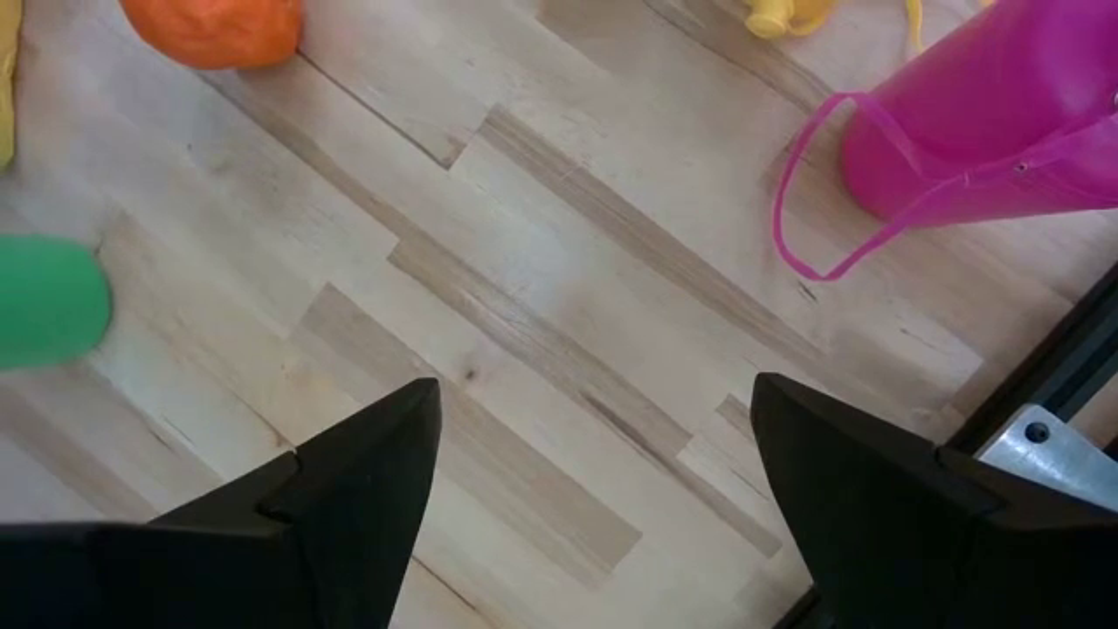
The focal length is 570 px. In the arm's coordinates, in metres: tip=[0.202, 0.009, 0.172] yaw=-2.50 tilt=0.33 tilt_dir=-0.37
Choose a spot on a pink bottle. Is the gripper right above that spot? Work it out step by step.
Pink bottle: pixel (980, 142)
Spot straight below the gripper: (645, 320)
Offset right in the image ≈ 0.099 m
Offset up in the image ≈ 0.063 m
Image right, in the arm's axes = (cos(yaw), sin(yaw)) = (cos(-2.50), sin(-2.50)) = (-0.801, -0.598)
Image up, in the arm's axes = (-sin(yaw), cos(yaw)) = (0.598, -0.801)
Move = offset right × image right + offset up × image up = 0.099 × (-0.801, -0.598) + 0.063 × (0.598, -0.801) = (-0.042, -0.110) m
New position = tip + move = (0.202, 0.009) + (-0.042, -0.110) = (0.160, -0.101) m
Distance to move = √((-0.042)² + (-0.110)²) = 0.118 m
Lined up (within 0.02 m)? 0.118 ≥ 0.02, so no
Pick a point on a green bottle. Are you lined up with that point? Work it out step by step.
Green bottle: pixel (56, 303)
Spot straight below the gripper: (645, 320)
Offset right in the image ≈ -0.301 m
Offset up in the image ≈ 0.009 m
Image right, in the arm's axes = (cos(yaw), sin(yaw)) = (cos(-2.50), sin(-2.50)) = (-0.801, -0.598)
Image up, in the arm's axes = (-sin(yaw), cos(yaw)) = (0.598, -0.801)
Move = offset right × image right + offset up × image up = -0.301 × (-0.801, -0.598) + 0.009 × (0.598, -0.801) = (0.246, 0.173) m
New position = tip + move = (0.202, 0.009) + (0.246, 0.173) = (0.448, 0.182) m
Distance to move = √(0.246² + 0.173²) = 0.301 m
Lined up (within 0.02 m)? 0.301 ≥ 0.02, so no
